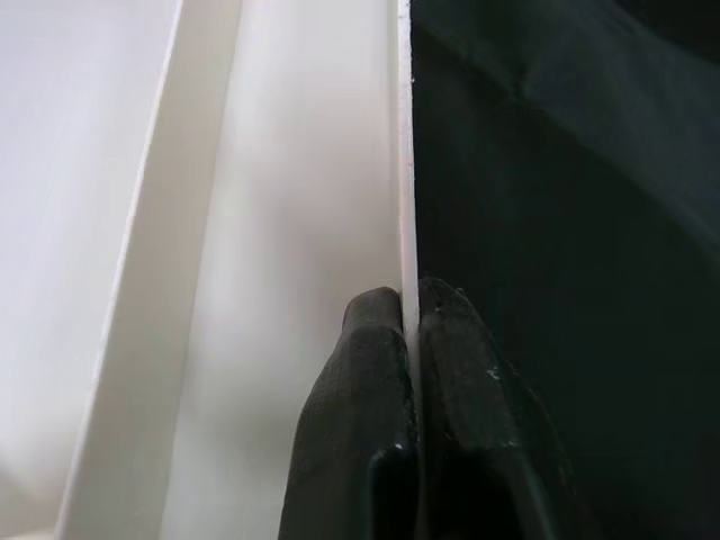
Relative to the camera, the surface at <277, 71> sits at a depth of 19.6 cm.
The surface at <387, 332> and the surface at <186, 421> sit about 9.0 cm from each other.
The camera depth at the surface at <261, 133> is 18.3 cm.
